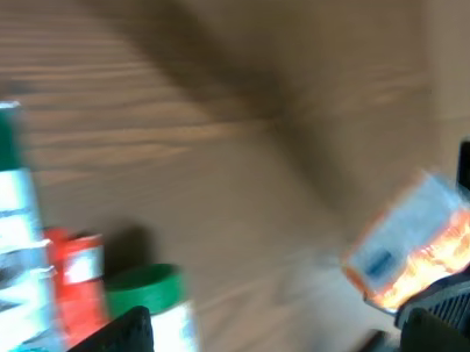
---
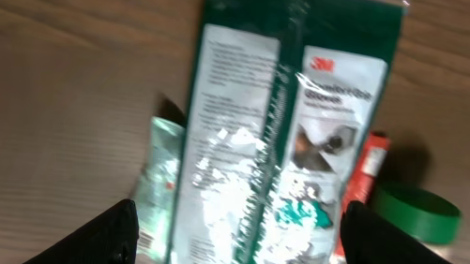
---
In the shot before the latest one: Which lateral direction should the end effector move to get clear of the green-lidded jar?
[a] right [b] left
a
